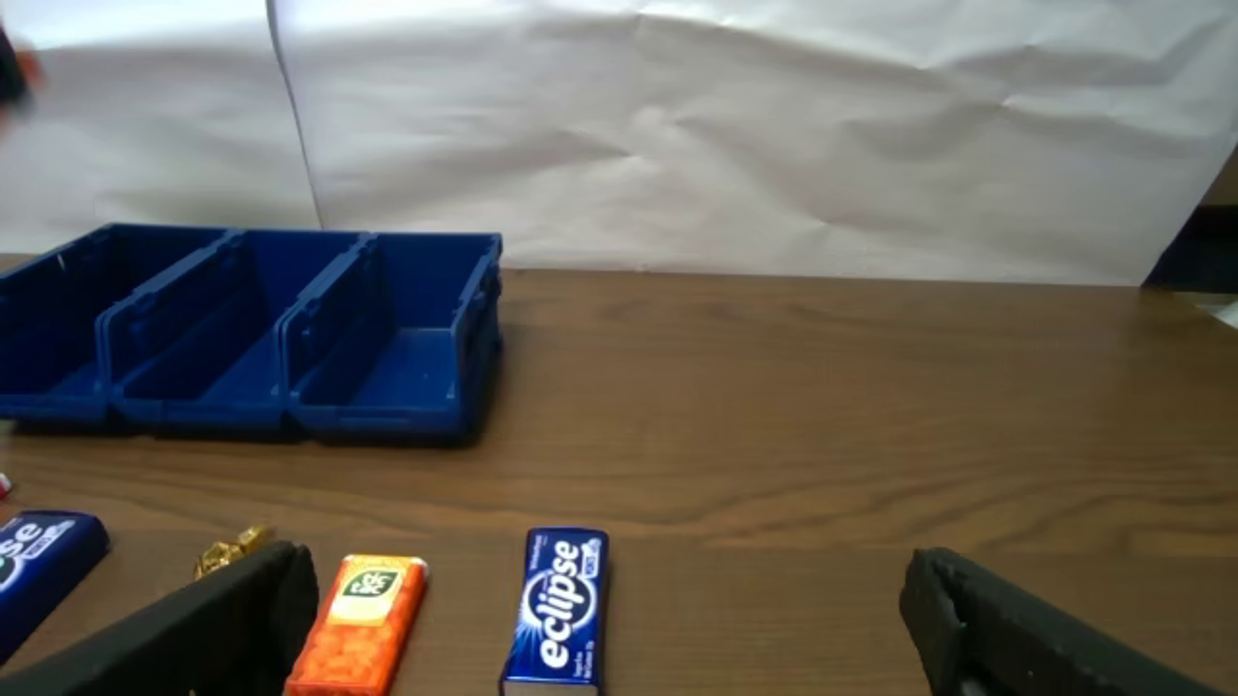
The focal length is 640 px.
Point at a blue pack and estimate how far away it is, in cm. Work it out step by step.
Location: (556, 644)
Edges: (519, 610), (602, 615)
Size in pixels = √((602 - 519)² + (615 - 610)²) = 83 px
True size ≈ 3.3 cm
Depth = focal length × true size / size in pixels = 640 × 3.3 / 83 = 25.4 cm
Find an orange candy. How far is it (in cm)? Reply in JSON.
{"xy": [358, 635], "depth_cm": 25.2}
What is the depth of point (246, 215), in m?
0.58
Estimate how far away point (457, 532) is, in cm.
32.2
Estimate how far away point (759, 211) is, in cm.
57.7
